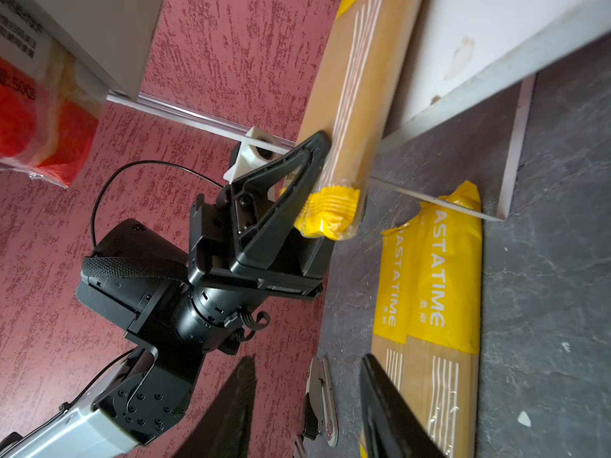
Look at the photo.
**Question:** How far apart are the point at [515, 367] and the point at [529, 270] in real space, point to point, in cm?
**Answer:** 7.1

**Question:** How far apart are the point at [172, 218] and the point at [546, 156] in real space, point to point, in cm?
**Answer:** 75.0

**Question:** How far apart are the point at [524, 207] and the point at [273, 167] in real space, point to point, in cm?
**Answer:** 22.0

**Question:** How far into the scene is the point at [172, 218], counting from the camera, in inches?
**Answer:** 27.7

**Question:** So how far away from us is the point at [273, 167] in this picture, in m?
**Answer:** 0.165

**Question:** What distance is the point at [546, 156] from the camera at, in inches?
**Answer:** 8.5

